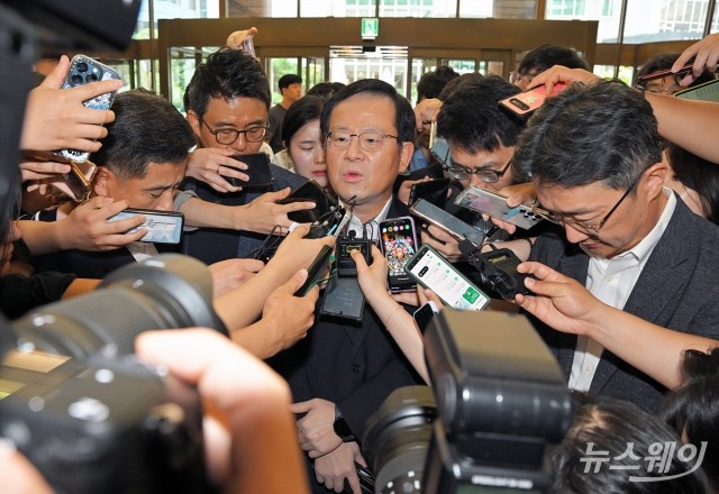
the white smartphone at (x=498, y=207) distance to camera (feet) ... 4.9
true length of the eyeglasses at (x=586, y=226) (feet) ... 0.4
depth at the white collared shirt at (x=615, y=291) (feet) ... 4.5
